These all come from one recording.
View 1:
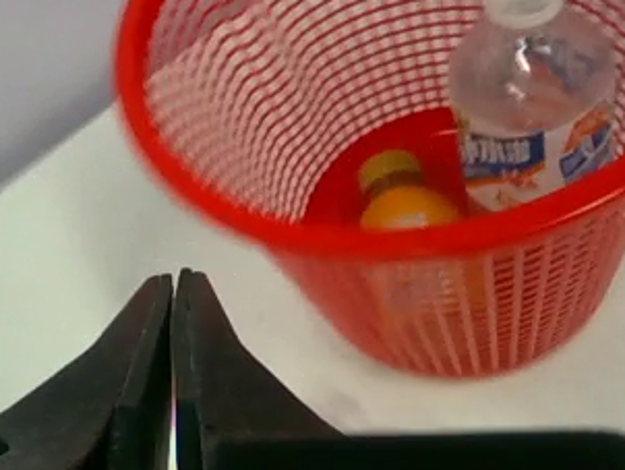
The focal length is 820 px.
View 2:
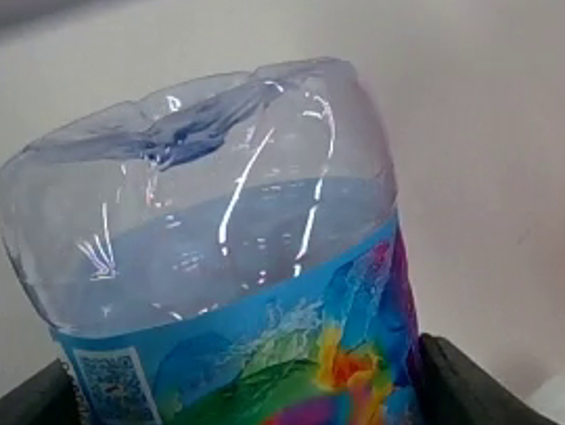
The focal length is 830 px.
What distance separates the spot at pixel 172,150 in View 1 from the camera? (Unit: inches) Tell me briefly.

Approximately 12.6 in.

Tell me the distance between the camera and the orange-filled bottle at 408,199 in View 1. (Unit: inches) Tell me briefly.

Looks like 18.9 in.

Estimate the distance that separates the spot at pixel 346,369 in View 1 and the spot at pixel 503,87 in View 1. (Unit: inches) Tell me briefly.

7.8 in

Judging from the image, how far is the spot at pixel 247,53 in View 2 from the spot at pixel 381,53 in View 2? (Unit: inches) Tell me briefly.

About 3.2 in, straight-line.

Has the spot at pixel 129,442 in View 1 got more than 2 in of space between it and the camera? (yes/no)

yes

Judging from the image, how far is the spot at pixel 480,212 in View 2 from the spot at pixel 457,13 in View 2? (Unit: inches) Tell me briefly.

That's roughly 5.5 in.

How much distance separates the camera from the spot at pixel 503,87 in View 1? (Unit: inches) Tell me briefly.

The depth is 14.0 in.

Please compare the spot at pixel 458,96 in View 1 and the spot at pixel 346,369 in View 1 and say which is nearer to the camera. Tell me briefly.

The spot at pixel 458,96 in View 1 is closest.

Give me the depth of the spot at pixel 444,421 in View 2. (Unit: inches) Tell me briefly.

It's about 4.7 in away.

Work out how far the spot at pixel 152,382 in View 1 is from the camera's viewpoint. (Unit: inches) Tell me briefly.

Somewhere near 3.7 in.

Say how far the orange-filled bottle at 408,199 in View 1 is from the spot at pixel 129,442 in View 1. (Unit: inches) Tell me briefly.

It comes to 16.3 in.

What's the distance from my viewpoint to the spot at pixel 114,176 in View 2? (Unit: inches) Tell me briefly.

It's about 4.5 in away.

